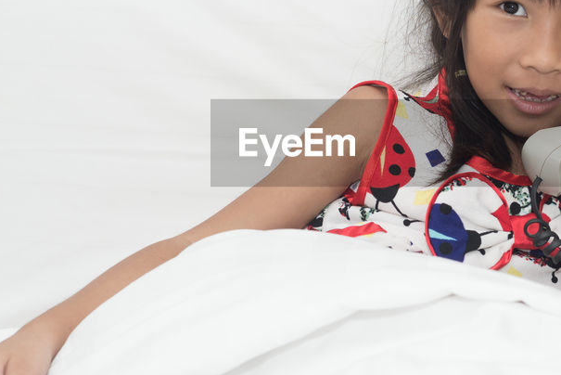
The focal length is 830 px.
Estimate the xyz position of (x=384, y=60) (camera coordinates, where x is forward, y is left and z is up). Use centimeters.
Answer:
(101, -13, 15)

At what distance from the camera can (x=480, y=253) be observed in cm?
89

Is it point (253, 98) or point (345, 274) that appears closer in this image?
point (345, 274)

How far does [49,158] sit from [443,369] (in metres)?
0.65

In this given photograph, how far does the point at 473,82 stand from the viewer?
89 centimetres

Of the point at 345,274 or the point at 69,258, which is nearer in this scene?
the point at 345,274

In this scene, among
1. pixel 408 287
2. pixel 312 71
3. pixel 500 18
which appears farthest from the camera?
pixel 312 71

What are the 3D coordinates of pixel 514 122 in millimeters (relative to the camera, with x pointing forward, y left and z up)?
(900, -258, 71)

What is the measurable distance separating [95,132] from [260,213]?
0.25 meters

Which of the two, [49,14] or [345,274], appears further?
[49,14]

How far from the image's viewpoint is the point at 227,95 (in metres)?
1.03

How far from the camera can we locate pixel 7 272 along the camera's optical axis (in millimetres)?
1046

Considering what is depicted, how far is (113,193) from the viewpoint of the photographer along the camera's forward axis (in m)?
1.04

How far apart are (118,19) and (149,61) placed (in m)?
0.06

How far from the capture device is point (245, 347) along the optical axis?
59 cm

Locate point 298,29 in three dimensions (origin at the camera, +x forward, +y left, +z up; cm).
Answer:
(101, -2, 19)

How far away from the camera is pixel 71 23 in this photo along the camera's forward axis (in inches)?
41.2

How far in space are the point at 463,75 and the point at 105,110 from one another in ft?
1.42

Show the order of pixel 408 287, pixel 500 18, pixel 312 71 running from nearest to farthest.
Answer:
pixel 408 287 < pixel 500 18 < pixel 312 71

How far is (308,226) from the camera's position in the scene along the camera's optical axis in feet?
3.18

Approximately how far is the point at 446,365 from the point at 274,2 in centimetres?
59

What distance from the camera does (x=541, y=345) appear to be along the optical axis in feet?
1.86

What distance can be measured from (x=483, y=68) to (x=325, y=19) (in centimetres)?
23
